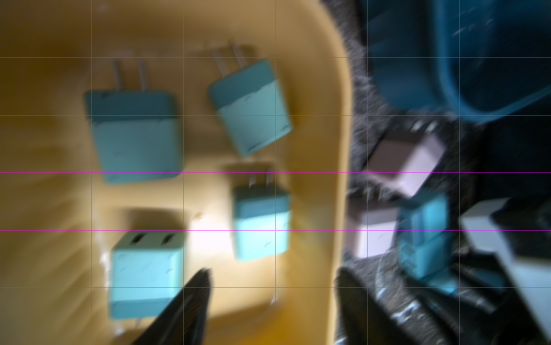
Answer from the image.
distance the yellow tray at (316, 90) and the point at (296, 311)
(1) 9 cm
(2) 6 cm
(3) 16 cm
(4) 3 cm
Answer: 3
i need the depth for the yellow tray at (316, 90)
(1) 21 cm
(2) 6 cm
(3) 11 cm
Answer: 3
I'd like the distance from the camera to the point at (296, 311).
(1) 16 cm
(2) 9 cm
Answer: 1
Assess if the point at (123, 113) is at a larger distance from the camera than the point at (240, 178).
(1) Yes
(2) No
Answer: 2
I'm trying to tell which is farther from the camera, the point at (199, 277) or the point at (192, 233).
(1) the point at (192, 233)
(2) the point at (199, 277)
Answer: 1
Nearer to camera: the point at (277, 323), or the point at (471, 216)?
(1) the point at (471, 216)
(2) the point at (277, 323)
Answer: 1
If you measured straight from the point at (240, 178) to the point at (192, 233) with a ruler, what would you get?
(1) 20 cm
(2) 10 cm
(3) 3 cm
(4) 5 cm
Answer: 4
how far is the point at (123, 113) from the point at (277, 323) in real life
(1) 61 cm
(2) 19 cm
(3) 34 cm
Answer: 2
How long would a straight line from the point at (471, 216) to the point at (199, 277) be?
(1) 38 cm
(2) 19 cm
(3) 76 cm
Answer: 2
